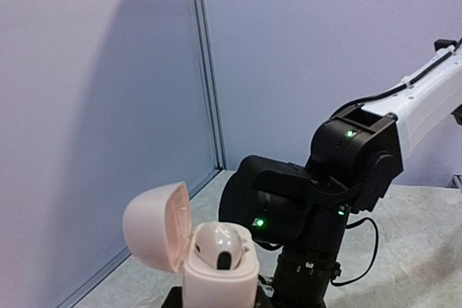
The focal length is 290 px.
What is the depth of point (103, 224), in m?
0.56
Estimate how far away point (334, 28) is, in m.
0.67
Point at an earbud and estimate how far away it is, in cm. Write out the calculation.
Location: (218, 246)
Edges: (195, 245), (242, 245)
Span in pixels = 242 − 195 = 47 px
True span ≈ 1.2 cm
Depth = focal length × true span ÷ span in pixels = 290 × 1.2 ÷ 47 = 7.4 cm
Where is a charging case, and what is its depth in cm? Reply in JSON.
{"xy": [160, 237], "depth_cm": 6.9}
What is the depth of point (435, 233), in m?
0.46
